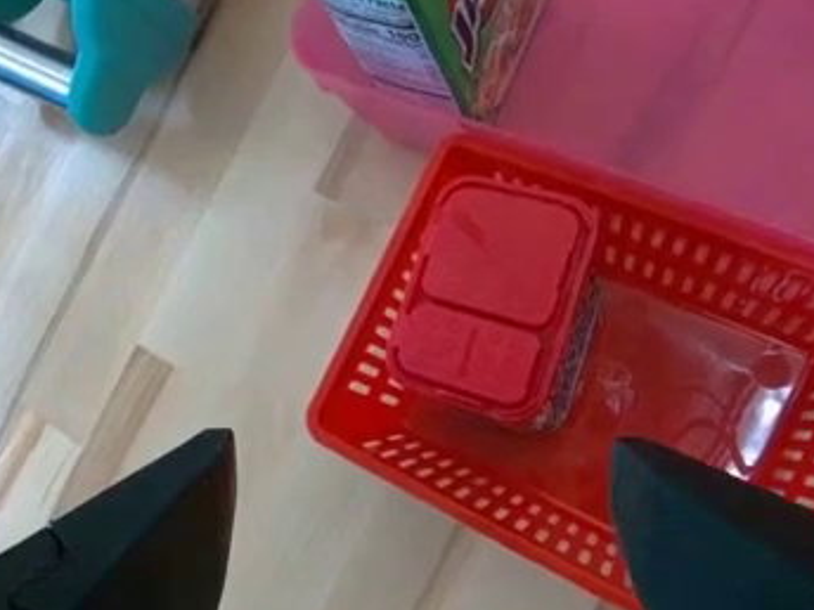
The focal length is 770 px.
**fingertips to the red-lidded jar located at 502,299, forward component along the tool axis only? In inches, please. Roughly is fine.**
Around 4 in

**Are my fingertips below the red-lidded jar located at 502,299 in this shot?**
Yes

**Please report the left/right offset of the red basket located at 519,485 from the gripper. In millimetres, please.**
Right: 49 mm

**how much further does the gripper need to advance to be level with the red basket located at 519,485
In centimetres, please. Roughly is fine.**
Around 15 cm

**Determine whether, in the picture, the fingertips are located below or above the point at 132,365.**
Below

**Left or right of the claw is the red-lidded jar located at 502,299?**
Right

